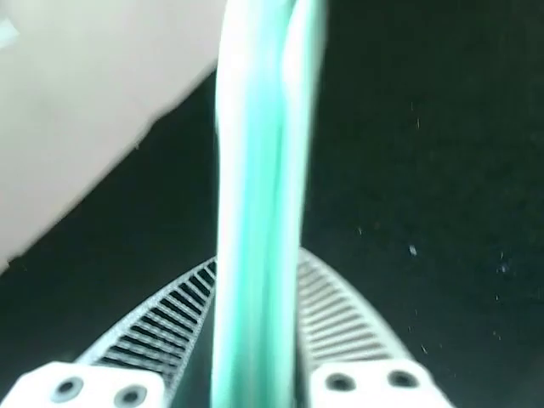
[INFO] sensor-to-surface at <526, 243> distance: 0.251 m
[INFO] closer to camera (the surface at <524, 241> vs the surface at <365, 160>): The surface at <524, 241>
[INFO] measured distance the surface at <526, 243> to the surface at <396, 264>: 0.085 m
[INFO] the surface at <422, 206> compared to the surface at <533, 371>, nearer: The surface at <533, 371>
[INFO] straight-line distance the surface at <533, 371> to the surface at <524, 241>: 0.079 m
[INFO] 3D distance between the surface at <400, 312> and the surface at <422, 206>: 0.082 m
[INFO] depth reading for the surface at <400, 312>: 0.278 m
